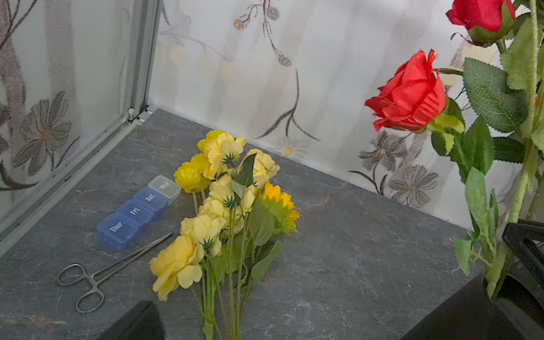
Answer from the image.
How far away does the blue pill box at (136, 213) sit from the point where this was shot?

473 millimeters.

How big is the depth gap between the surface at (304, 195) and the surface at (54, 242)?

185 millimeters.

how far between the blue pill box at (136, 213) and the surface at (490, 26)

446 millimeters.

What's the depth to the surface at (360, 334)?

467 millimeters.

